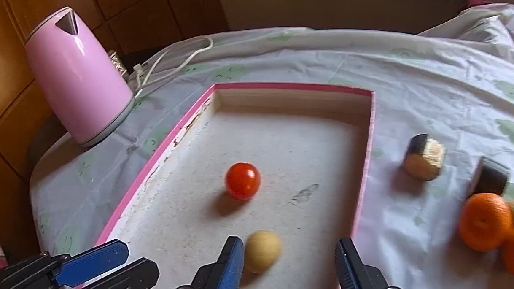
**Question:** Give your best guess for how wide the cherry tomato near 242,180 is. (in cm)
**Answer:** 2.8 cm

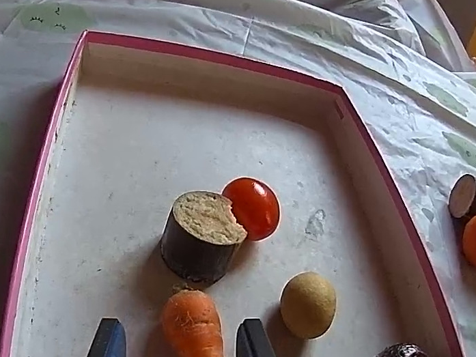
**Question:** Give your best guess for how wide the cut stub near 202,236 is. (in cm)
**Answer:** 3.1 cm

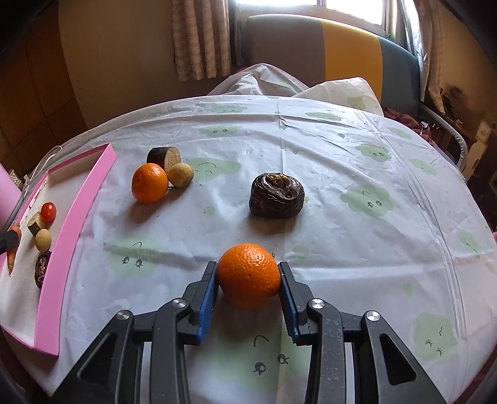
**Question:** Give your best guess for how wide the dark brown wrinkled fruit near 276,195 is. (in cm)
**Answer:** 4.3 cm

